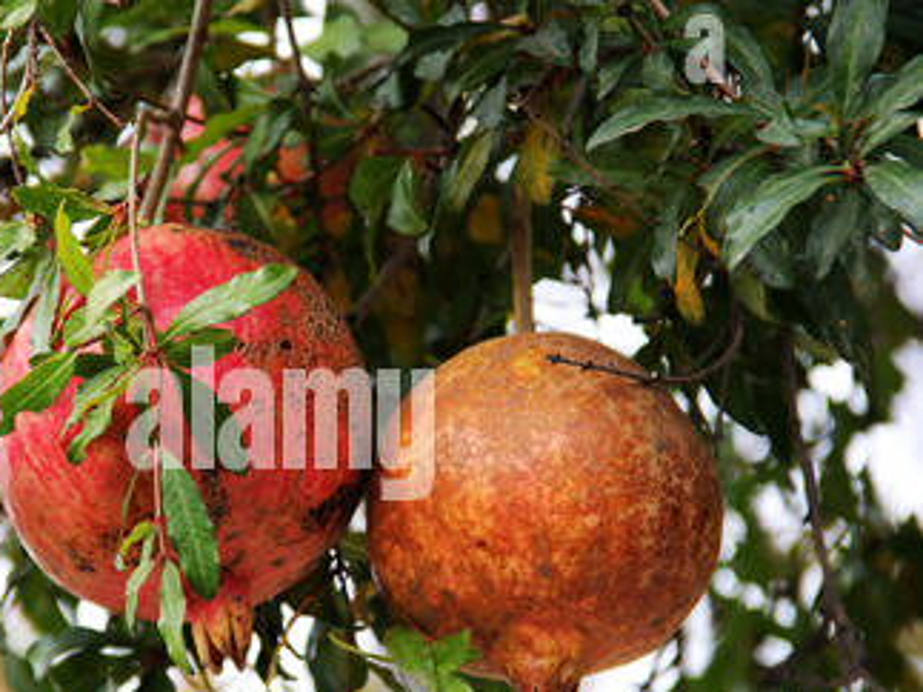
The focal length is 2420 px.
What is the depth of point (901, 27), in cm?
70.2
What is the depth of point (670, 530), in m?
0.66
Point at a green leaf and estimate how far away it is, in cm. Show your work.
Position in the image: (190, 527)
Opposite edges: (167, 453), (212, 596)
Apparent span = sqrt((212 - 167)**2 + (596 - 453)**2) = 150 px
Actual span ~ 3.7 cm
Distance = focal length * actual span / apparent span = 2420 * 3.7 / 150 = 59.7 cm
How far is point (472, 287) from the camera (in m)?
0.87
